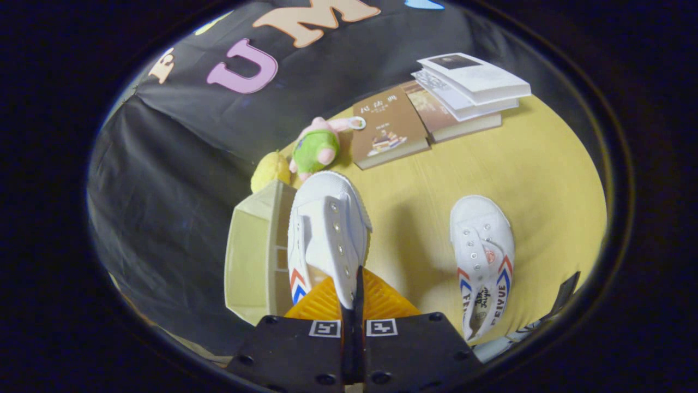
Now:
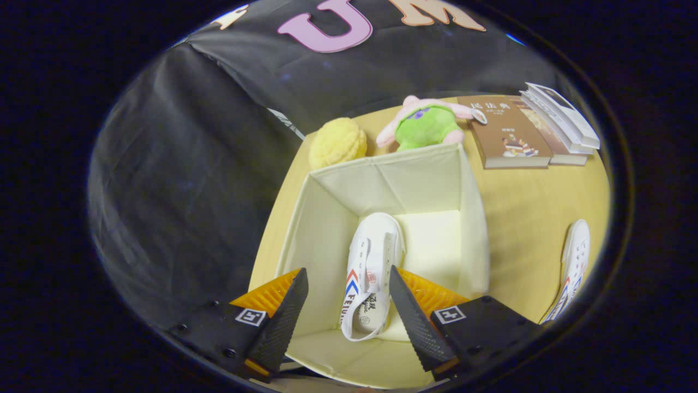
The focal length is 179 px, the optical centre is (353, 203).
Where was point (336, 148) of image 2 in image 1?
[264, 180]
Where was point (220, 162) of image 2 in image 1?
[199, 203]
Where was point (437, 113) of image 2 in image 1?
[311, 139]
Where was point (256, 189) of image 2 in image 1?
hidden
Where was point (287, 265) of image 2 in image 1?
[233, 260]
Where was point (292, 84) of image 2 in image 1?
[235, 127]
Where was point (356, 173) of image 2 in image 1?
[254, 204]
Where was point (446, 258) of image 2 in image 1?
hidden
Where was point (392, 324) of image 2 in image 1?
hidden
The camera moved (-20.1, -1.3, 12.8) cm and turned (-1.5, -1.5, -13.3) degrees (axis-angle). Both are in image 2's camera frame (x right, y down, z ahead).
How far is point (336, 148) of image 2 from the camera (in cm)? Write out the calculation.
In image 1: (264, 180)
Lens distortion: too large to triangulate
Estimated depth: about 39.0 cm
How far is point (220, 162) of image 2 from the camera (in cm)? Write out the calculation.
In image 1: (199, 203)
Lens distortion: too large to triangulate
Estimated depth: about 49.9 cm
